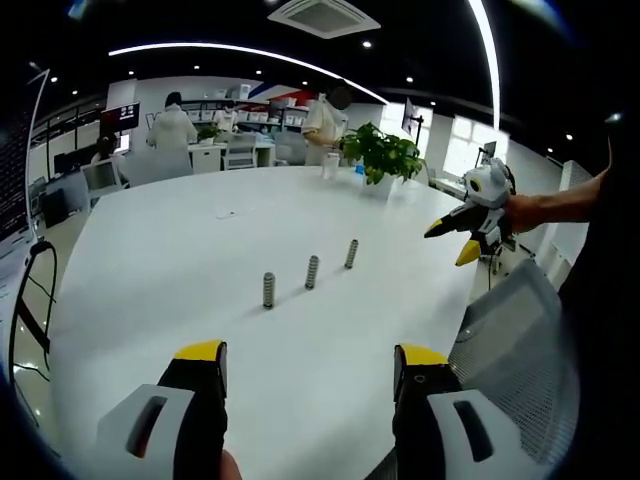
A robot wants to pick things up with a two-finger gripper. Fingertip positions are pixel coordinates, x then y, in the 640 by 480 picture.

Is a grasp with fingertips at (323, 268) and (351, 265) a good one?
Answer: No

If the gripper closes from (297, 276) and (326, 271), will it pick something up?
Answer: Yes

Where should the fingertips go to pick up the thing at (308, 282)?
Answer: [[295, 275], [328, 272]]

